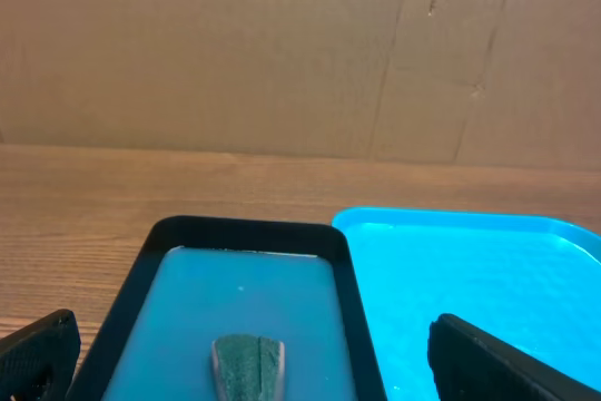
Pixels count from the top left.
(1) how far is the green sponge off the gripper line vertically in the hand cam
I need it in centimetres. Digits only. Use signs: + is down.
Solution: 13.0
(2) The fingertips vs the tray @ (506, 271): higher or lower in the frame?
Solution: lower
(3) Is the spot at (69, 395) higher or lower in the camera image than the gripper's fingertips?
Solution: lower
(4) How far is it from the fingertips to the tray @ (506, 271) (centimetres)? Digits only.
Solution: 37.8
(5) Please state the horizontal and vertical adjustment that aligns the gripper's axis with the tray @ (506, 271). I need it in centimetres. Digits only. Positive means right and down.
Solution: (25.8, 15.4)
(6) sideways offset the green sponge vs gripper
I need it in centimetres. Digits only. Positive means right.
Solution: -0.5
